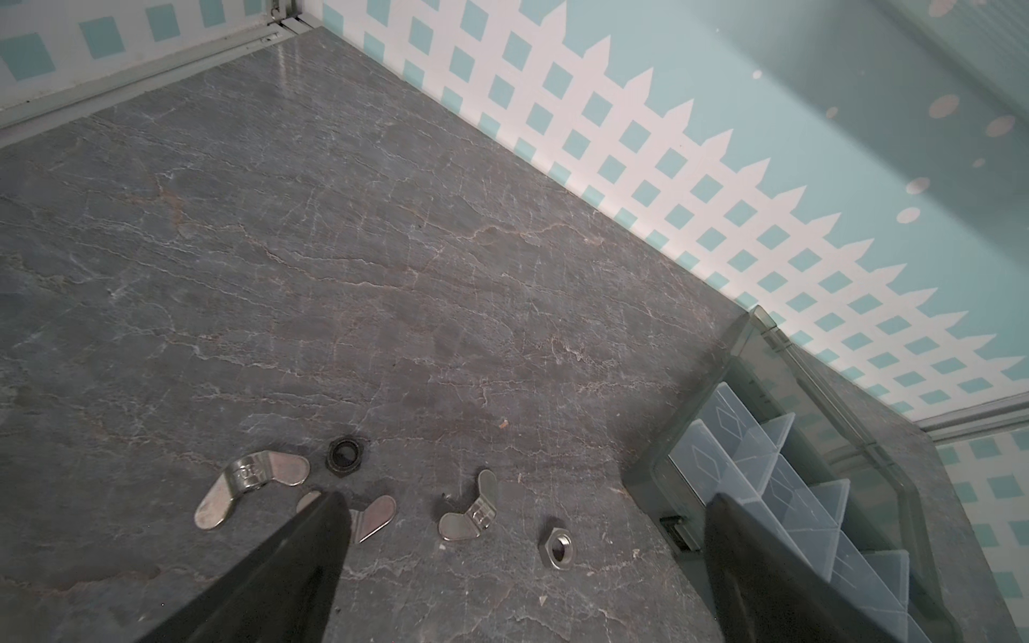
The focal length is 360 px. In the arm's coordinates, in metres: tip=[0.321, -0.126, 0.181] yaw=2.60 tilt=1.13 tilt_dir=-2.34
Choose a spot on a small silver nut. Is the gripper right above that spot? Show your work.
Small silver nut: pixel (559, 547)
Where the gripper would land: (397, 557)
Offset right in the image ≈ 0.112 m
Offset up in the image ≈ 0.006 m
Image right, in the arm's axes = (cos(yaw), sin(yaw)) = (cos(2.60), sin(2.60)) = (-0.857, 0.516)
Image up, in the arm's axes = (-sin(yaw), cos(yaw)) = (-0.516, -0.857)
Move = offset right * image right + offset up * image up = 0.112 * (-0.857, 0.516) + 0.006 * (-0.516, -0.857) = (-0.099, 0.053) m
Target = tip + move = (0.321, -0.126) + (-0.099, 0.053) = (0.222, -0.073) m
Length of the move = sqrt((-0.099)^2 + 0.053^2) = 0.112 m
Lined up (within 0.02 m)? 0.112 >= 0.02, so no
